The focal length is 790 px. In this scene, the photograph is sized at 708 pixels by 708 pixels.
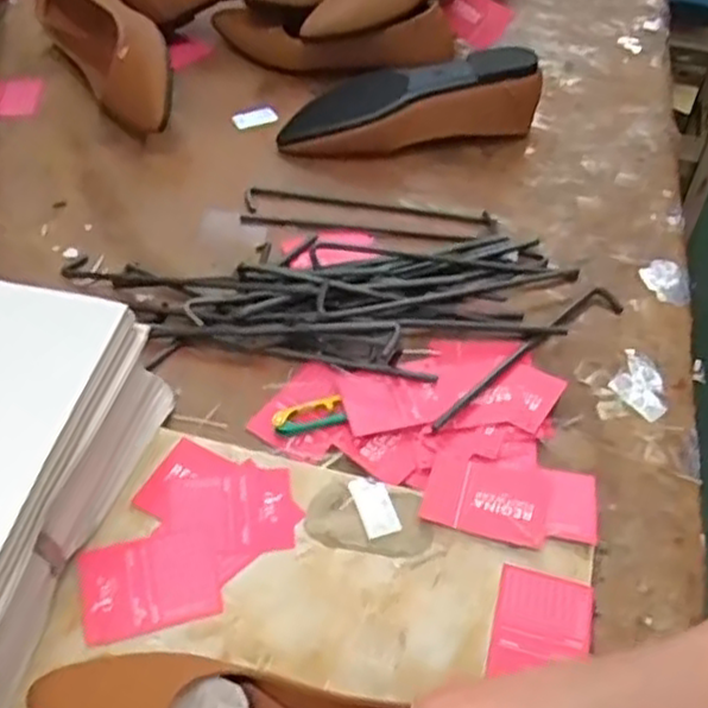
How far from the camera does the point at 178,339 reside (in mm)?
568

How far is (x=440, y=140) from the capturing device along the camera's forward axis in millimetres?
720

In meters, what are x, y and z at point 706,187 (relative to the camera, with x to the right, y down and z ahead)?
(0.678, -0.321, 1.519)

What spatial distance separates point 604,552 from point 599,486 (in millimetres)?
45

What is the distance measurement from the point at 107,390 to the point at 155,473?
0.224ft

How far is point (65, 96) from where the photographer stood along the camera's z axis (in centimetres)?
76.2

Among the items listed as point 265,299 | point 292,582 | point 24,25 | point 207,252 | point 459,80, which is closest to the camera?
point 292,582

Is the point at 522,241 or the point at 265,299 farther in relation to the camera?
the point at 522,241

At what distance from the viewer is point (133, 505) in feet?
1.571

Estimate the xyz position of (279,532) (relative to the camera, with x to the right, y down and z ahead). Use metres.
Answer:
(-0.044, 0.106, 0.470)

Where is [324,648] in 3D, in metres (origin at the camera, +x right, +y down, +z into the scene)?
(-0.016, 0.160, 0.433)

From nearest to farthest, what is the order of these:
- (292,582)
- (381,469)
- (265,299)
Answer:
(292,582), (381,469), (265,299)

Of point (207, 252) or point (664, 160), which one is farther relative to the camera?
point (664, 160)

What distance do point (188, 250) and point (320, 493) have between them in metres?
0.265

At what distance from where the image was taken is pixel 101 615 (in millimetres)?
435

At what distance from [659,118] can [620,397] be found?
0.384m

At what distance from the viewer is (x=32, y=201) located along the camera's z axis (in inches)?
26.47

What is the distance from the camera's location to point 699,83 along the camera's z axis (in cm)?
166.4

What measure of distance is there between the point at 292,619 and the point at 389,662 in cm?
5.7

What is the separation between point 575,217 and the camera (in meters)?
0.683

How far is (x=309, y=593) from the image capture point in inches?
17.64

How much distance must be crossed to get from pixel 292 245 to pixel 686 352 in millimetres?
316

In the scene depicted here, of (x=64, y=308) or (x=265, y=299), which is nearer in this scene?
(x=64, y=308)
